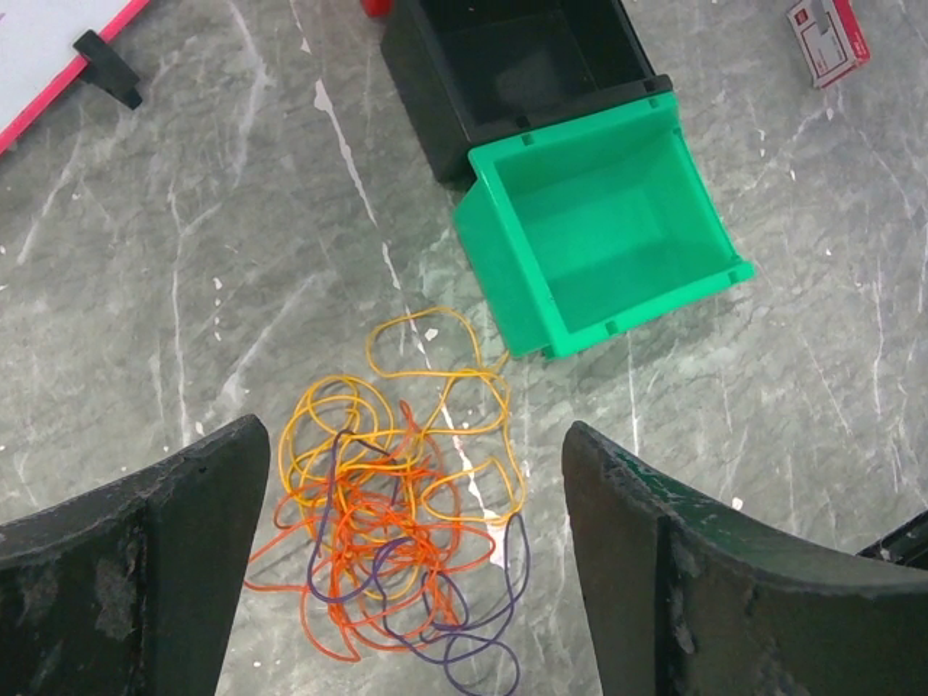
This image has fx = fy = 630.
Prompt: Under 9 inches from my fingertips to the black bin at (x=506, y=65)?
[A] Yes
[B] No
Response: [B] No

Prompt: Quick one: lateral offset from the jaws to the adjoining green bin at (x=592, y=232)?
[A] 4.3 inches to the left
[B] 4.3 inches to the right
Response: [B] 4.3 inches to the right

Prompt: How far does the hand need to go straight ahead to be even with the adjoining green bin at (x=592, y=232)?
[A] 10.1 inches
[B] 4.9 inches
[C] 20.9 inches
[D] 2.3 inches
Response: [A] 10.1 inches

